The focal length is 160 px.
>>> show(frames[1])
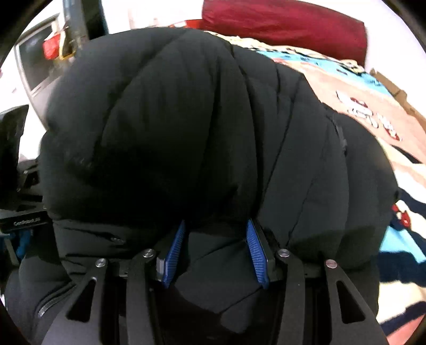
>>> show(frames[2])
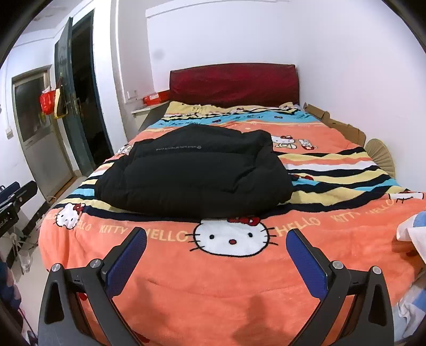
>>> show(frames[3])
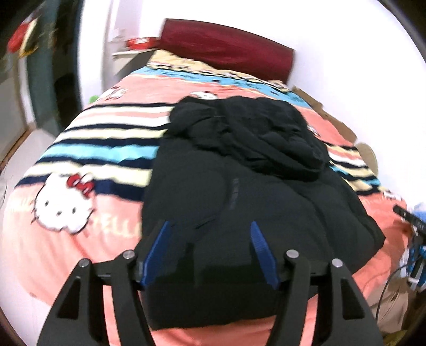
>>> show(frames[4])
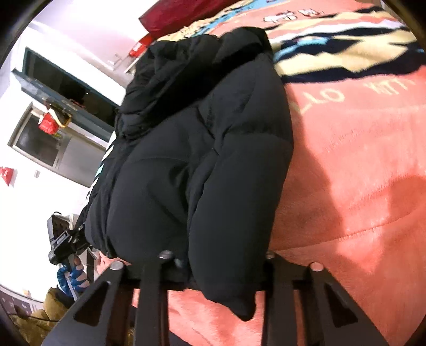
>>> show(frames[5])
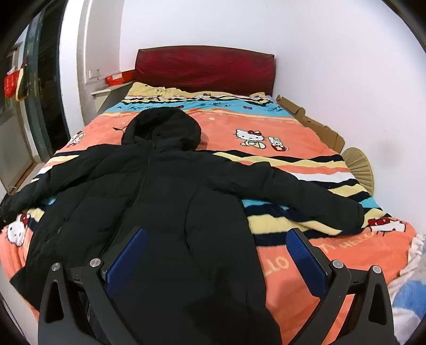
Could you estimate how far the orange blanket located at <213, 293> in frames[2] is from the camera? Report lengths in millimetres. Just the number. 200
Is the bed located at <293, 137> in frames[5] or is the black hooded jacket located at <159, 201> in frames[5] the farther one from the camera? bed
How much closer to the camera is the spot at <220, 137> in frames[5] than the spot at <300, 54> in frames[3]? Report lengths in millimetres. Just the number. 509
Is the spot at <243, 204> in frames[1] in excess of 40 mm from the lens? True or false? True.
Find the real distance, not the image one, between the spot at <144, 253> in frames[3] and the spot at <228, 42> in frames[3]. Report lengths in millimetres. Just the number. 1801
